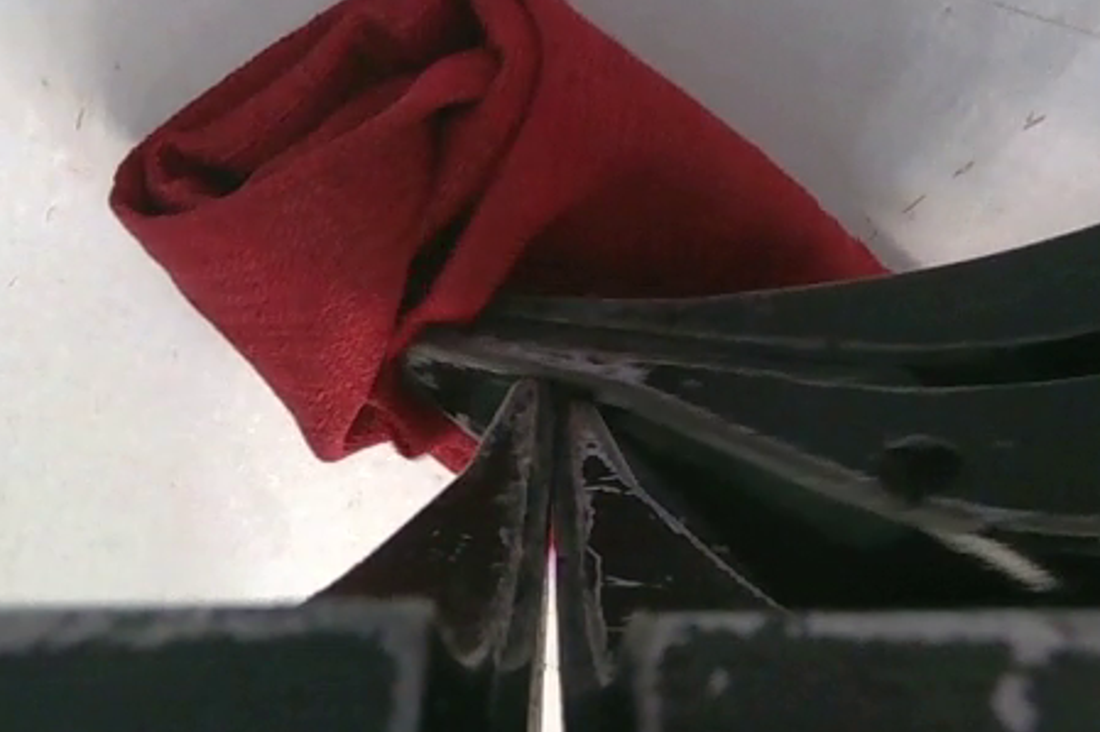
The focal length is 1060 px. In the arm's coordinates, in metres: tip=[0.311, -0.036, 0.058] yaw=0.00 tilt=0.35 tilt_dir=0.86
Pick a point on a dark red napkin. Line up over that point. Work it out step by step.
Dark red napkin: at (444, 155)
Going straight down, the gripper lands at: (495, 236)
Offset right in the picture ≈ -0.011 m
Offset up in the picture ≈ 0.035 m
Picture right, in the arm's axes = (cos(yaw), sin(yaw)) = (cos(0.00), sin(0.00)) = (1.000, 0.000)
Picture up, in the arm's axes = (-sin(yaw), cos(yaw)) = (0.000, 1.000)
Move = offset right × picture right + offset up × picture up = -0.011 × (1.000, 0.000) + 0.035 × (0.000, 1.000) = (-0.011, 0.035) m
Target = tip + move = (0.311, -0.036) + (-0.011, 0.035) = (0.300, -0.001) m
Distance to move = √((-0.011)² + 0.035²) = 0.037 m
Already lined up (within 0.02 m)? 0.037 ≥ 0.02, so no
